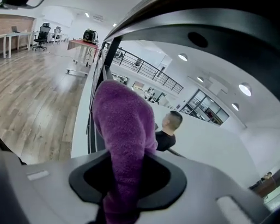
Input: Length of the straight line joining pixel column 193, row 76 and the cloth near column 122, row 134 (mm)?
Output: 8193 mm
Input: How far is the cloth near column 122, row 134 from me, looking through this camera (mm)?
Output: 75 mm
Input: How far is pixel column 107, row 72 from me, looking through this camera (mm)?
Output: 307 mm
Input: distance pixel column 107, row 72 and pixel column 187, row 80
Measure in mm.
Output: 8208 mm
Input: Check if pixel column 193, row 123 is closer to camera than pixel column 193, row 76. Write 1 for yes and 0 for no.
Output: 1
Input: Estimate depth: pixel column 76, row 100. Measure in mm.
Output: 1027 mm
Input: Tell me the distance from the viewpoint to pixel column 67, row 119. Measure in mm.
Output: 760 mm
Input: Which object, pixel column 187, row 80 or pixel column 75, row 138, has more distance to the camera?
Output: pixel column 187, row 80
